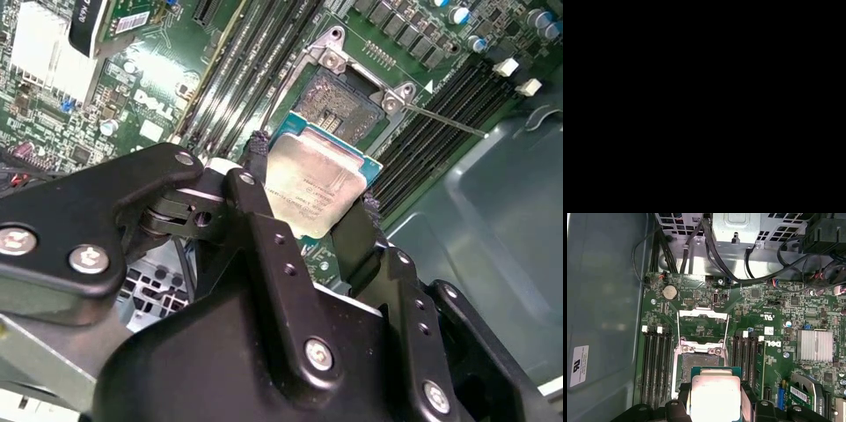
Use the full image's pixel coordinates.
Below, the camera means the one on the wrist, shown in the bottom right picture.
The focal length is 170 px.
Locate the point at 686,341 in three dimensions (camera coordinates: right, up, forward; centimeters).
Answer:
(-2.6, -3.2, 24.0)

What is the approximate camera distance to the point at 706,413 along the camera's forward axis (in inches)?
5.66

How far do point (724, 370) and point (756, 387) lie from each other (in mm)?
99

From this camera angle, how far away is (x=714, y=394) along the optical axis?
0.146m

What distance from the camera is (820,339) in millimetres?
234

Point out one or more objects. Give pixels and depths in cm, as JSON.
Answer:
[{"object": "flat square silvery-grey cpu", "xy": [716, 397], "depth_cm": 14.6}, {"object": "cpu cover", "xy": [703, 313], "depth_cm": 24.9}]

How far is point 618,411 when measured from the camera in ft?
0.691

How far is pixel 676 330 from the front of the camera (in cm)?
24.7

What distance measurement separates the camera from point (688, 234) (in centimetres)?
26.2

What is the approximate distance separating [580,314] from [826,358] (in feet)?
0.932

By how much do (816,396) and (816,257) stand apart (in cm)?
19.6

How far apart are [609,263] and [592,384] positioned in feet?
0.371

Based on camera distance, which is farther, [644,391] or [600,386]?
[644,391]

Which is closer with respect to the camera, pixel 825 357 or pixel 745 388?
pixel 745 388

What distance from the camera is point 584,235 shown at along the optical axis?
5.01 inches

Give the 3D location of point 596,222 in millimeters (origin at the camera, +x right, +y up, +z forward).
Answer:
(-90, 80, 141)

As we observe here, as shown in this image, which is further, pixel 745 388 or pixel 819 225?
pixel 819 225

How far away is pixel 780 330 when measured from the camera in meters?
0.247
